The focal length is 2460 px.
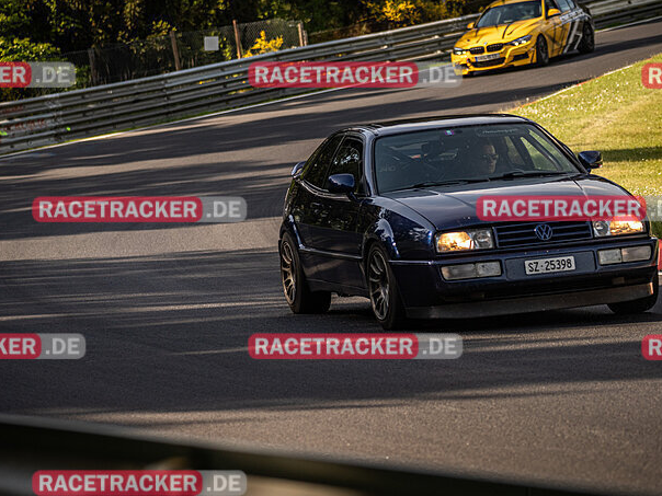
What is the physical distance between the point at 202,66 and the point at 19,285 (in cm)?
3852

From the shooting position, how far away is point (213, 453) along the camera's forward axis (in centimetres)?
645

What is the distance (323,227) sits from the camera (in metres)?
20.6

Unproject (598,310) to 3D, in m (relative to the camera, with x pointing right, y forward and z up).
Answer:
(2.13, 19.51, -0.50)

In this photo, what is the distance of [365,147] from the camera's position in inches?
800

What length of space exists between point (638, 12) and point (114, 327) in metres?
56.8

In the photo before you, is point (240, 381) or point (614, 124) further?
point (614, 124)

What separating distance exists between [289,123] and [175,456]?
157 feet

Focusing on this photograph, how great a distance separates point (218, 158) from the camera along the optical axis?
157 feet

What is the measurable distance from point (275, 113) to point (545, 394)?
45.7m

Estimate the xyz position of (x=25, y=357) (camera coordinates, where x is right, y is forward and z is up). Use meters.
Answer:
(-2.30, 18.53, -0.83)

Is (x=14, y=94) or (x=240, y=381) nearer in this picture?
(x=240, y=381)

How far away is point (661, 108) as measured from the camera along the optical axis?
43.6 m

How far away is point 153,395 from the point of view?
14.9 m

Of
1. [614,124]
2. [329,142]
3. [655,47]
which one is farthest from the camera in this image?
[655,47]

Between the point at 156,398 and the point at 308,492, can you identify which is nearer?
the point at 308,492

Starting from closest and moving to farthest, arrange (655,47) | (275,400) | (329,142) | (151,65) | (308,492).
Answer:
1. (308,492)
2. (275,400)
3. (329,142)
4. (655,47)
5. (151,65)

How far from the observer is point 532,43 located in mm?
60145

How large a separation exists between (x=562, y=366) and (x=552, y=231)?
238cm

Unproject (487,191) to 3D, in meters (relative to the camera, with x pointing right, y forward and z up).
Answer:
(1.16, 18.25, 0.42)

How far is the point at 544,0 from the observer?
6142 cm

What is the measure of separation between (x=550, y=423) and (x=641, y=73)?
38.1 meters

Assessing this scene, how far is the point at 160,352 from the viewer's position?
18.0 m
